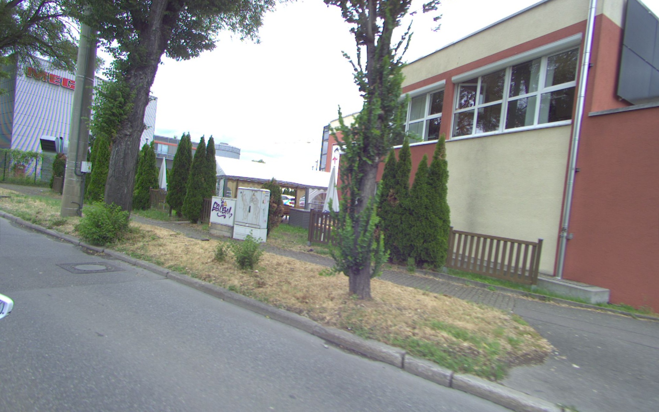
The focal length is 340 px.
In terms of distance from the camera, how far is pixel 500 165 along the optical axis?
9513mm

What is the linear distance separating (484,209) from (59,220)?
12.1 metres

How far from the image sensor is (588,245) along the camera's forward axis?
752cm

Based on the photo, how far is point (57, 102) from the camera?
121ft

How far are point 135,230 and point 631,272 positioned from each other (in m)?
11.0

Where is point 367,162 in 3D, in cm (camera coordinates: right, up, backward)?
(50, 69, -462)

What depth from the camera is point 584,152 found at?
772 centimetres

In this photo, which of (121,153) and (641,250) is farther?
(121,153)

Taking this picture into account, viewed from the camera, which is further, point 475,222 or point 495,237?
point 475,222

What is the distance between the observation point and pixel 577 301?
6.68 m

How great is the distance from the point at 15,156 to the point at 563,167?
37.2 meters

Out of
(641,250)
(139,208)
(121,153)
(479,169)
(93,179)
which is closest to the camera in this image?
(641,250)

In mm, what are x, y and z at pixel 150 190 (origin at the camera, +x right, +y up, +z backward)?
(-8292, 1118, -15544)

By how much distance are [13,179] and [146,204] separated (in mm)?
22861

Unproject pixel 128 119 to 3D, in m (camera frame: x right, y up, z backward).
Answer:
(-4.97, 2.26, -8.33)

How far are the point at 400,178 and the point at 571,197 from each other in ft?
12.8

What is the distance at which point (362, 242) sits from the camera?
182 inches

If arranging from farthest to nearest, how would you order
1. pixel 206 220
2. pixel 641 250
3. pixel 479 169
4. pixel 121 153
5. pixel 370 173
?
pixel 206 220 → pixel 479 169 → pixel 121 153 → pixel 641 250 → pixel 370 173

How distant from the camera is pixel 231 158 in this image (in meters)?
17.7

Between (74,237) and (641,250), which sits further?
(74,237)

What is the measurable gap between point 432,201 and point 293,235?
6.20 metres

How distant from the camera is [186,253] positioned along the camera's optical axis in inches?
282

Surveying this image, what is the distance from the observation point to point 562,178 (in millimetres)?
8095
